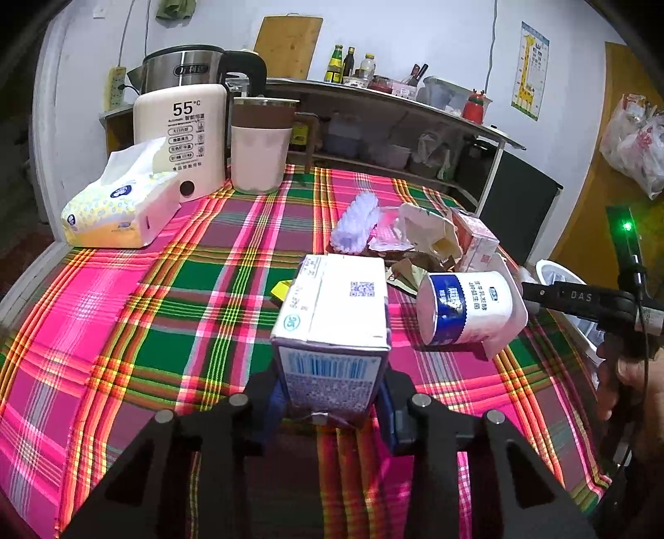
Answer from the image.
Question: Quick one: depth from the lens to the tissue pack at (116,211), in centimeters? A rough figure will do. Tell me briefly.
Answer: 17 centimetres, roughly.

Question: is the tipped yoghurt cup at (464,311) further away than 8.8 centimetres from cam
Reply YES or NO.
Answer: YES

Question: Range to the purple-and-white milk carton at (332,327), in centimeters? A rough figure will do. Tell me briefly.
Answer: 7 centimetres or so.

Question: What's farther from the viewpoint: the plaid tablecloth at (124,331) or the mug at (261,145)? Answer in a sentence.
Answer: That's the mug.

